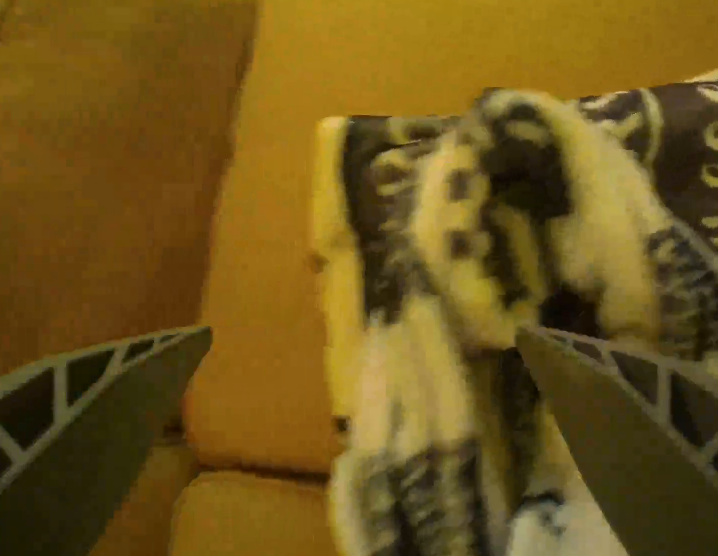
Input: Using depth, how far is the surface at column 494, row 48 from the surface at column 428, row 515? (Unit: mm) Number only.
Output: 370
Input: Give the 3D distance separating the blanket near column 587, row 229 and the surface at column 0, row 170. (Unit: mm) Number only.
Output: 473
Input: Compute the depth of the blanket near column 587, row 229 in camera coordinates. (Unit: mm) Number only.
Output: 169
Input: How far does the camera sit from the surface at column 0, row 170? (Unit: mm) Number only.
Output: 399
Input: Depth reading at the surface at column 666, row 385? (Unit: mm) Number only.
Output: 79
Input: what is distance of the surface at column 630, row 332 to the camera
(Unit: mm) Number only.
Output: 169
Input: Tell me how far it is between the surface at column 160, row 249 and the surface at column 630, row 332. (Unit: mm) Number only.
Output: 424
